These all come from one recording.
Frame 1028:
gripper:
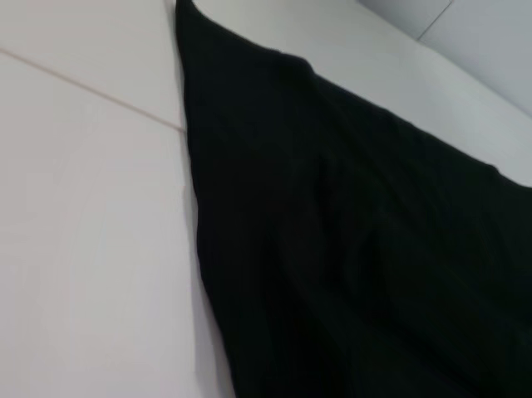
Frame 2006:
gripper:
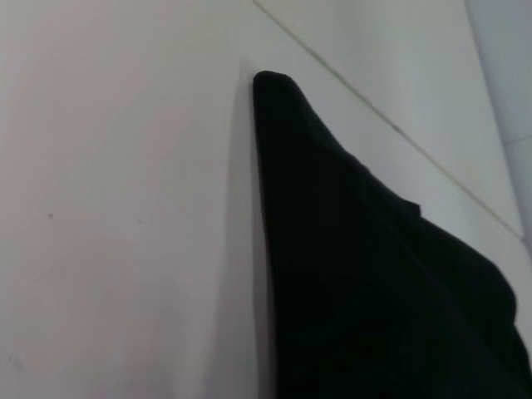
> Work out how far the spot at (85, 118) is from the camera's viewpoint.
19.0 cm
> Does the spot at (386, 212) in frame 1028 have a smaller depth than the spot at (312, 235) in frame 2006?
No
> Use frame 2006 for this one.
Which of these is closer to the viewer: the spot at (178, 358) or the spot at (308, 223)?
The spot at (178, 358)
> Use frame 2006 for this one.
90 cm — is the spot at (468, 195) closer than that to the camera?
Yes
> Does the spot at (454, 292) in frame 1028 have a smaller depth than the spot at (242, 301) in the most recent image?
No
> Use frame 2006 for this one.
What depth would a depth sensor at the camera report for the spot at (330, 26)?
40.8 cm
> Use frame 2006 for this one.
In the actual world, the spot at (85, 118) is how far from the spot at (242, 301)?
10.3 cm
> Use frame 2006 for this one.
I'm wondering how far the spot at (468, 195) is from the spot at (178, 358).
50.6 cm
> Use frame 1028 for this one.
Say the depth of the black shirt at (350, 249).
31.6 cm
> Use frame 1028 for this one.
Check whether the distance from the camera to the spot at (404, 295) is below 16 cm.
No
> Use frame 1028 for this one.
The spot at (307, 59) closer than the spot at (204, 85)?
No
